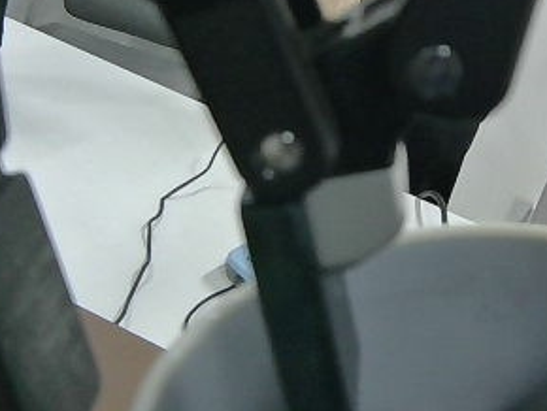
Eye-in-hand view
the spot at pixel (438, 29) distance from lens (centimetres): 9.0
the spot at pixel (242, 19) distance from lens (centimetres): 9.4
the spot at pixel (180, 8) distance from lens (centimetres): 9.3
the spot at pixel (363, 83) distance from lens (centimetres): 10.0
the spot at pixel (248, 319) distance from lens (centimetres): 12.9
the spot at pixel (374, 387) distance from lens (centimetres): 14.6
